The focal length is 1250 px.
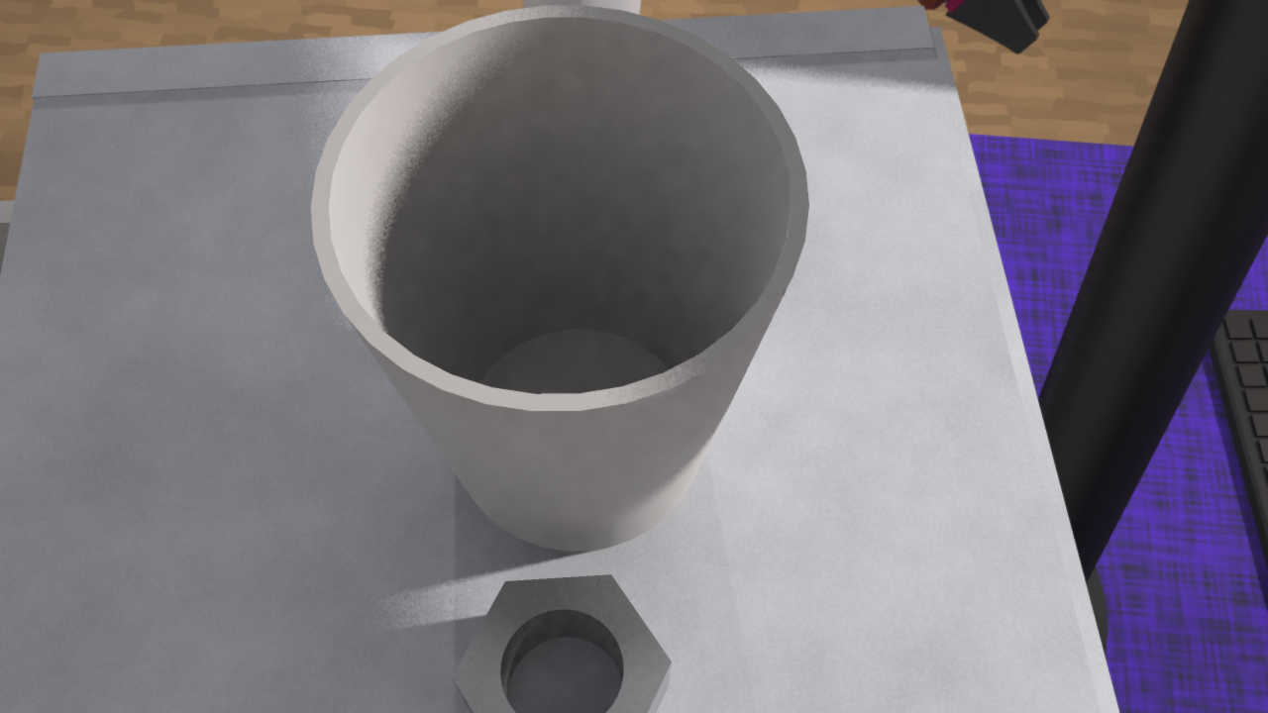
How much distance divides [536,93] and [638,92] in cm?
2.0

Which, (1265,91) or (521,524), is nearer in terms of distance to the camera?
(521,524)

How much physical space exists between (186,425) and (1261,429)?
0.763 m

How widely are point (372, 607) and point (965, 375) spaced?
152 millimetres

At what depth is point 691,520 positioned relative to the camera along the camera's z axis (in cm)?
29.0

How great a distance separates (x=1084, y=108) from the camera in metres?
2.032

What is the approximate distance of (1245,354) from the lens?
0.875 metres

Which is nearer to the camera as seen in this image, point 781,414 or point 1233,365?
point 781,414

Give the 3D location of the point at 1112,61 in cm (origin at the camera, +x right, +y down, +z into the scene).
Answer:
(79.6, -49.0, 208.0)

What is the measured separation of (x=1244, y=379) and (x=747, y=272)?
73.9cm

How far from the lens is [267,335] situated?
0.313 m

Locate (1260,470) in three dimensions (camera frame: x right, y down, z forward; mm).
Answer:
(418, 76, 835)

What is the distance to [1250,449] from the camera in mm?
843

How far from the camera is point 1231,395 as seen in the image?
33.97 inches

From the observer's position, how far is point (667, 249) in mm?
275

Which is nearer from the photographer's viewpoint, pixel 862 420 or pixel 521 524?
pixel 521 524

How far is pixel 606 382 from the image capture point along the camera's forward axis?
0.303m

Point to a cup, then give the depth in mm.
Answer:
(564, 255), 287 mm
